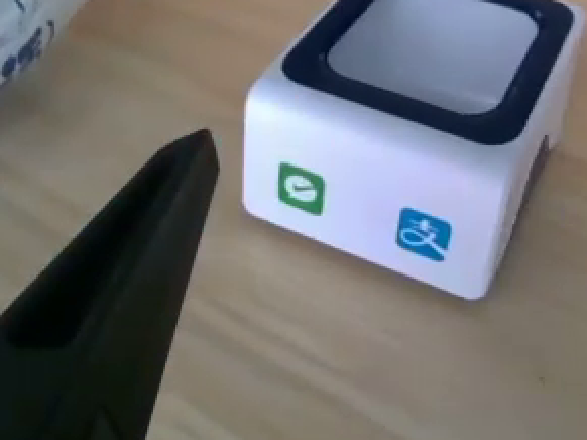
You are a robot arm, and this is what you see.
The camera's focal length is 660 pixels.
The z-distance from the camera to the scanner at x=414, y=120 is 0.21 m.
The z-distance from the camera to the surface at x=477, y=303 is 0.22 m.
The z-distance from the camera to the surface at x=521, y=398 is 0.20 m.
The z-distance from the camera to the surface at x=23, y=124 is 0.30 m.
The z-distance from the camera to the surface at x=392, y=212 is 0.22 m.
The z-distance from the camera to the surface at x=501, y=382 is 0.20 m.
